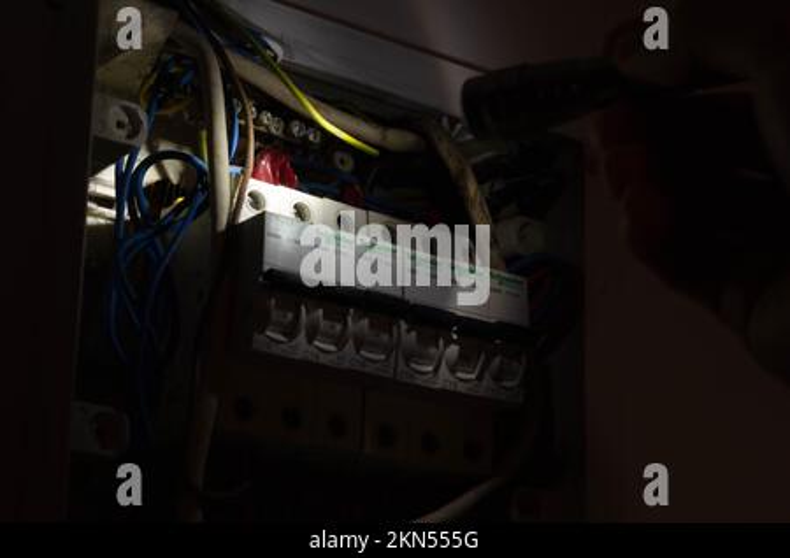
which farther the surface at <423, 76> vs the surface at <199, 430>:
surface at <423, 76>
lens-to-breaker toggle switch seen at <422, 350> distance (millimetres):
806
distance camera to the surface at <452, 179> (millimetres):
847
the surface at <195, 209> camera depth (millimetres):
785
